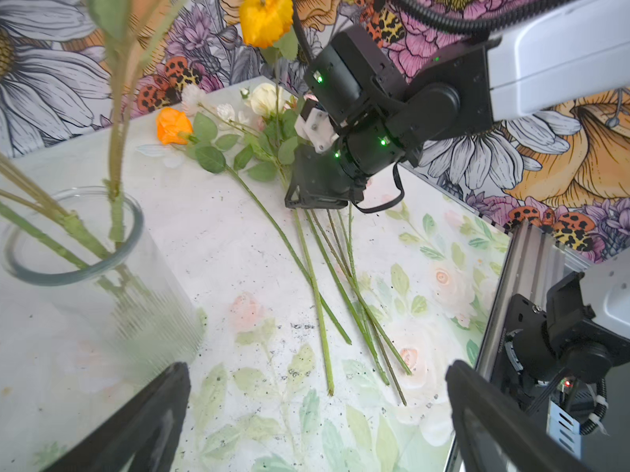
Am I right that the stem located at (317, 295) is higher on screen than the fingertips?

yes

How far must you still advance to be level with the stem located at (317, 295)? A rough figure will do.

approx. 23 cm

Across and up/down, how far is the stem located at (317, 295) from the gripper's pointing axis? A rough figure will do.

1 cm left, 16 cm down

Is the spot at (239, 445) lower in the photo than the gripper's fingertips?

yes

